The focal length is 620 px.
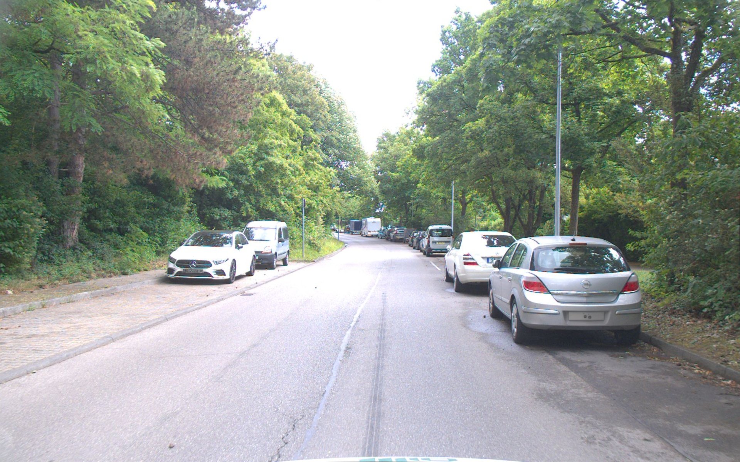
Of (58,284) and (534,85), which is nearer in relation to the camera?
(58,284)

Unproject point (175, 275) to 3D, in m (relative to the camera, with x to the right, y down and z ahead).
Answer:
(-5.47, 1.26, 16.96)

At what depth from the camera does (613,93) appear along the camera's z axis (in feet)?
59.8

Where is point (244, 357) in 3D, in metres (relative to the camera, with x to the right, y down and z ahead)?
(-1.59, 1.50, 7.51)

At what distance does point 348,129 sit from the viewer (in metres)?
65.6

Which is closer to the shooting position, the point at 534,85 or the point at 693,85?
the point at 693,85

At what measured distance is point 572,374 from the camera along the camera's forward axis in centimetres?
671

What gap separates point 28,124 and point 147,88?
212 inches

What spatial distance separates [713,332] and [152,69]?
1085 centimetres

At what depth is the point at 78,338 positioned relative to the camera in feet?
27.5

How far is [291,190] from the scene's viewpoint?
3319 centimetres

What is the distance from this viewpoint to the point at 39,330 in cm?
898

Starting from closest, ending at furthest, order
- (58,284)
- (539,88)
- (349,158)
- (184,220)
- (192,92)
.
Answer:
(58,284) → (192,92) → (539,88) → (184,220) → (349,158)

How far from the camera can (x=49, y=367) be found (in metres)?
6.84

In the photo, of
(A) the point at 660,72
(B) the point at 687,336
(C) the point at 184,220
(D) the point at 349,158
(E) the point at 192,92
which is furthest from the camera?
(D) the point at 349,158

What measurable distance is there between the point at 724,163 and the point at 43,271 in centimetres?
1487

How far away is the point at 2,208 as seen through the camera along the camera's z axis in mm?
13639

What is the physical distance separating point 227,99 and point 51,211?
5374mm

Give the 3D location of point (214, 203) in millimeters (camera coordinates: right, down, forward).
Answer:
(-7769, -1094, 29991)

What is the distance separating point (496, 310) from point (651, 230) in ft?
11.0

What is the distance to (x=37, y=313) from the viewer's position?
10715 mm

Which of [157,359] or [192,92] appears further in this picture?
[192,92]

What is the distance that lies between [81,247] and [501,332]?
14.3 m
